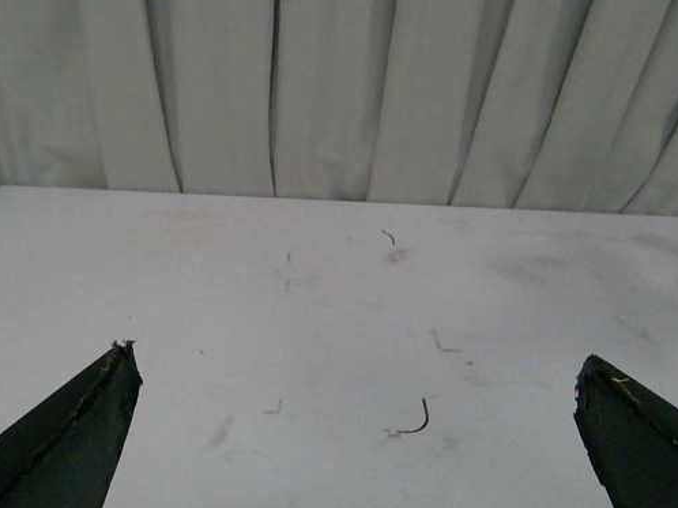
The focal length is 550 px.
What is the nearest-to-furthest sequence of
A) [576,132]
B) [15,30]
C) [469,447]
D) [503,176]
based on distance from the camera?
[469,447]
[15,30]
[576,132]
[503,176]

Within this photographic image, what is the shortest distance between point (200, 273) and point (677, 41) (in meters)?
0.553

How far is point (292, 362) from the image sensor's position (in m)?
0.459

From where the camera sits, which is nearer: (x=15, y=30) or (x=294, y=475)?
(x=294, y=475)

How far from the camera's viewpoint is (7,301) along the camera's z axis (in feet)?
1.631

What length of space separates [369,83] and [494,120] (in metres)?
0.153

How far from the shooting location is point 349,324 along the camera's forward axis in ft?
1.665

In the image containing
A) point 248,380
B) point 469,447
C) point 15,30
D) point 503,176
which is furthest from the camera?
point 503,176

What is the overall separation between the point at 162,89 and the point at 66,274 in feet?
0.765

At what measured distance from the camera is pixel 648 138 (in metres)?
0.656

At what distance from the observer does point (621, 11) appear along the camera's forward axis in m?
0.552

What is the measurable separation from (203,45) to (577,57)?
0.399m

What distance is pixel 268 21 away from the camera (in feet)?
1.796

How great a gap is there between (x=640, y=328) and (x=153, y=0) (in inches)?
23.08

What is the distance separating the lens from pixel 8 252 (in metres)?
0.563

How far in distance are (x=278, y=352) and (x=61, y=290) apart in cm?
23.0

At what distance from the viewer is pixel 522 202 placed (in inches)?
28.41

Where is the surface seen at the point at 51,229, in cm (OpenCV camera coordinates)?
(-33.5, -2.8, 60.7)

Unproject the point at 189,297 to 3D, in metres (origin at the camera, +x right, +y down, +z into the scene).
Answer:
(-0.145, 0.042, 0.521)

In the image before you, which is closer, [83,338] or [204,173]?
[83,338]

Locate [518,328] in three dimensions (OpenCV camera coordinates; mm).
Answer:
(167, 70, 523)

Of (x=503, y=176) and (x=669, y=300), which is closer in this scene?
(x=669, y=300)

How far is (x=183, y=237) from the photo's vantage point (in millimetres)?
612
